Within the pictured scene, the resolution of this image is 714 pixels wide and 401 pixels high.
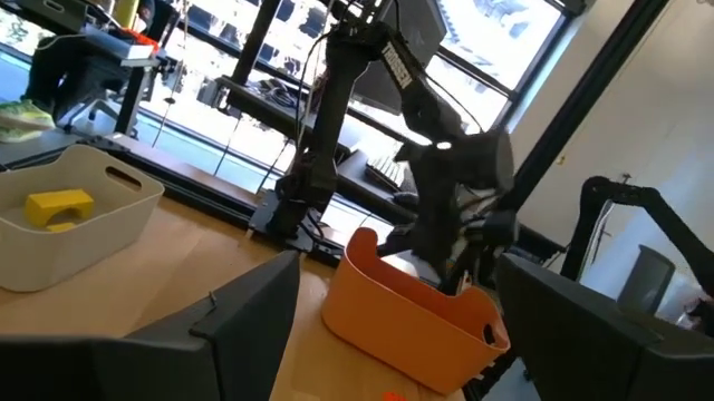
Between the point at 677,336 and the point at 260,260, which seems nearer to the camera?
the point at 677,336

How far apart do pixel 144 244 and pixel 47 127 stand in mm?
2383

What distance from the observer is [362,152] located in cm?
147.9

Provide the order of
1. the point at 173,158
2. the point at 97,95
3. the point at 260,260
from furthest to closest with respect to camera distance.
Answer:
the point at 97,95 → the point at 173,158 → the point at 260,260

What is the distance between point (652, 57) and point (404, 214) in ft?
9.094

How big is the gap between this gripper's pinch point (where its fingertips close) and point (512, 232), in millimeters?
418

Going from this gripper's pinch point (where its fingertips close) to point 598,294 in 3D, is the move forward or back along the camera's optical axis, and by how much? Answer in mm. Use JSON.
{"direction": "back", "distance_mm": 36}

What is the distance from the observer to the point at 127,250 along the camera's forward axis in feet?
1.600

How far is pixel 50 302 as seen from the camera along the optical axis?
0.369 m

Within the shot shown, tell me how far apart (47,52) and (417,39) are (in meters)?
2.126

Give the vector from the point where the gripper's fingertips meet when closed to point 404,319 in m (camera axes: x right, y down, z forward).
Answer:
(0.050, 0.139, 0.382)

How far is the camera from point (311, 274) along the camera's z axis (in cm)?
66.6

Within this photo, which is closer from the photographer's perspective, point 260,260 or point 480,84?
point 260,260

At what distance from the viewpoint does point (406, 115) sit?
0.514 metres

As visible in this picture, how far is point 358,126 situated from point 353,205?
230.8 cm

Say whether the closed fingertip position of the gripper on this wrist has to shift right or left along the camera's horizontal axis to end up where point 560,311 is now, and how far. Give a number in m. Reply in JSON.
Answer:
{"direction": "right", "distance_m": 0.031}

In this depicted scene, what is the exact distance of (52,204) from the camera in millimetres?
444

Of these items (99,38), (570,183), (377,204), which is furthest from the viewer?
(570,183)

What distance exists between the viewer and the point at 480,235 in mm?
495

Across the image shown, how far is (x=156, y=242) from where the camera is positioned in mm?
533

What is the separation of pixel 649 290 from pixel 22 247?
2744mm

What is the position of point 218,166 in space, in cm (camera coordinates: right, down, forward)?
(-115.9, -30.5, 292.6)

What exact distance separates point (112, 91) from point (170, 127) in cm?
74.5

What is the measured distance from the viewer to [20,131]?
6.760 feet

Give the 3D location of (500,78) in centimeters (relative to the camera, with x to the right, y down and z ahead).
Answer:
(129.4, -116.2, 331.9)

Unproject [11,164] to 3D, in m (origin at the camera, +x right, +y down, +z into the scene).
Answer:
(-0.483, -0.055, 0.494)

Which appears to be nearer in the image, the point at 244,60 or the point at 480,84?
the point at 244,60
